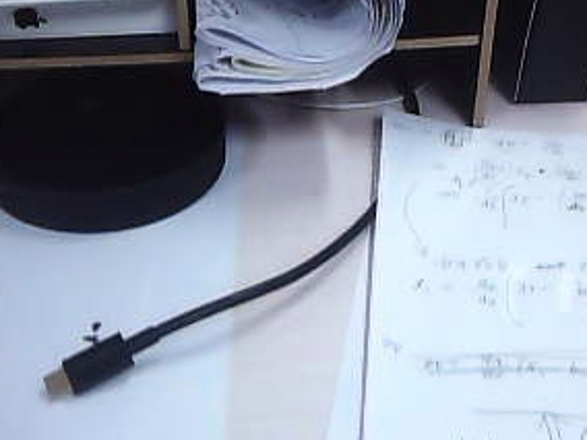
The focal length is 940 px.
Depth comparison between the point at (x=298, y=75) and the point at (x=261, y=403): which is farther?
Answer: point at (x=298, y=75)
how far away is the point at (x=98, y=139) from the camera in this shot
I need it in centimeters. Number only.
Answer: 38.3
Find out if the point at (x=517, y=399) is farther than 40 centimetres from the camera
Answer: No.
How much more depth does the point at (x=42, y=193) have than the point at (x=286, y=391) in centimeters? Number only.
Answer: 5.4
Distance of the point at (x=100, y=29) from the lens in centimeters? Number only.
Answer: 39.0
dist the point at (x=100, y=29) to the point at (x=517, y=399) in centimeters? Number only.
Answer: 22.4
